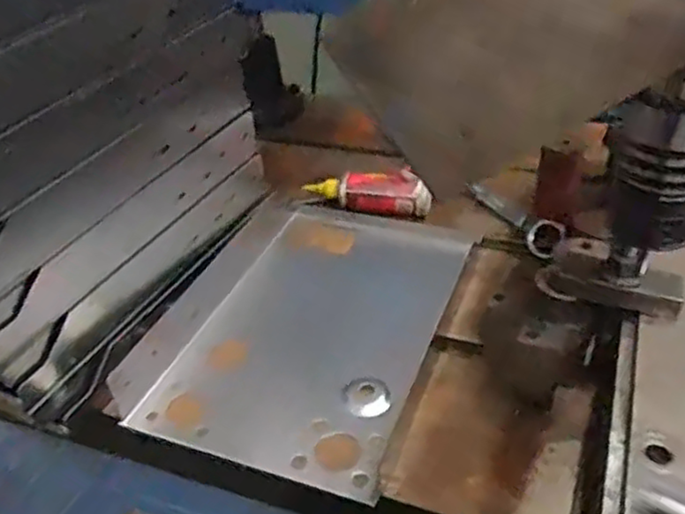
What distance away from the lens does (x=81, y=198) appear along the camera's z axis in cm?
47.6

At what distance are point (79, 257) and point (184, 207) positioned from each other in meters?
0.110

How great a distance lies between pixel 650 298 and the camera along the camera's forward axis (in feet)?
1.508

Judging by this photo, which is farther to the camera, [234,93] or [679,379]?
[234,93]

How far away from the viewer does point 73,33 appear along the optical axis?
0.449 meters

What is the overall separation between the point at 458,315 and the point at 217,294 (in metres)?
0.212

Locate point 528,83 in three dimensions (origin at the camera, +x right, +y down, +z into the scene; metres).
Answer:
(0.042, -0.039, 0.155)

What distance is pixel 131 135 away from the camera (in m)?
0.510

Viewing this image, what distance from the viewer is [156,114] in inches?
20.87

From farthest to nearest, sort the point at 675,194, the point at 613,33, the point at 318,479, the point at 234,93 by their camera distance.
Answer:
1. the point at 234,93
2. the point at 318,479
3. the point at 675,194
4. the point at 613,33

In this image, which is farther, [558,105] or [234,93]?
[234,93]

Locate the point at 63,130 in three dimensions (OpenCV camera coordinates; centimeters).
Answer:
(-18.3, -8.3, 45.3)

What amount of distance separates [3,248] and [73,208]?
0.061m

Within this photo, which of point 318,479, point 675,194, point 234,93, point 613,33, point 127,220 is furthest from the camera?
point 234,93

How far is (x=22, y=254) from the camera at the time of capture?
1.427 feet

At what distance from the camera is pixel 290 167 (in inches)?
30.40

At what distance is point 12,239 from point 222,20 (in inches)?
9.86

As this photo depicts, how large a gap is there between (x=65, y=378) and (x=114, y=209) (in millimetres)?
126

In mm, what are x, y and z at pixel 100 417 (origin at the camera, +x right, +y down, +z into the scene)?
(-185, 122, 530)

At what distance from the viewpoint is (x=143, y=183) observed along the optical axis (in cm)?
53.0

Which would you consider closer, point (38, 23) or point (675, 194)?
point (675, 194)

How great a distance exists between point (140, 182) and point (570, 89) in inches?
16.81

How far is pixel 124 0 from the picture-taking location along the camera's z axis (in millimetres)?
476
